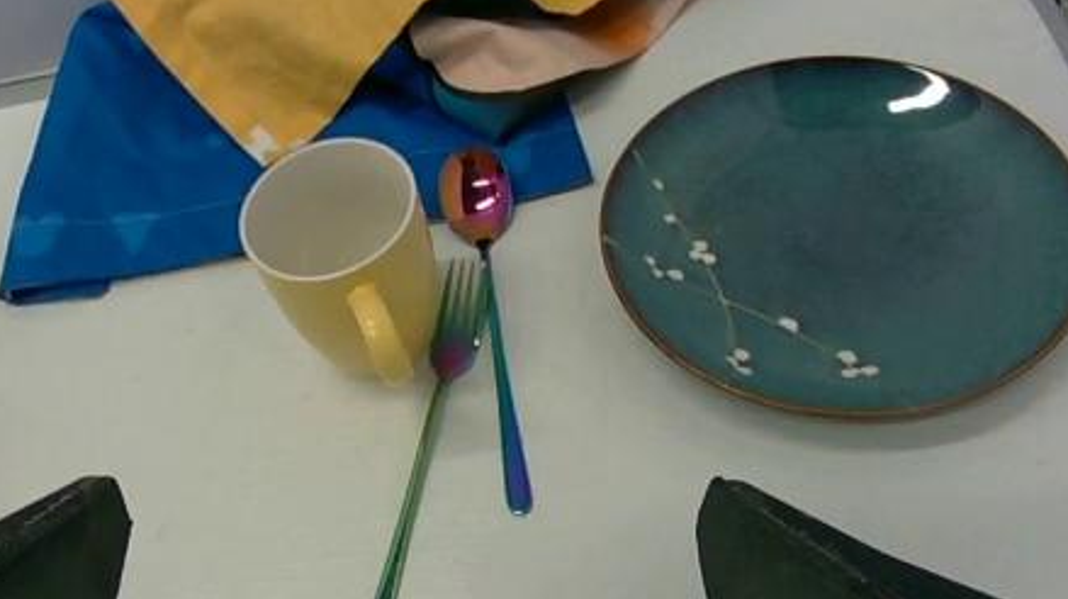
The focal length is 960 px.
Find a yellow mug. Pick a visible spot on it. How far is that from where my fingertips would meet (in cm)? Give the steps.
Where the fingertips would meet: at (405, 498), depth ≈ 14.9 cm
Yellow mug: at (334, 232), depth ≈ 46.0 cm
Forward = object depth − fingertip depth = 46.0 − 14.9 = 31.1 cm
Right of the fingertips ≈ -3.4 cm
Down from the fingertips ≈ -8.4 cm
Total distance = √(forward² + right² + down²) = √(31.1² + (-3.4)² + (-8.4)²) = 32.4 cm
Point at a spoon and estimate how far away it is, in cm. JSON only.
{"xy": [475, 183], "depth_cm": 50.7}
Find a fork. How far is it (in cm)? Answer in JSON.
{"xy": [458, 325], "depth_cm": 48.3}
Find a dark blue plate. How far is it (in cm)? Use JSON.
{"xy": [842, 234], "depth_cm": 45.9}
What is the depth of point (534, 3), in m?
0.56
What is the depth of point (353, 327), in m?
0.42
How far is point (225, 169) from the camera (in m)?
0.59
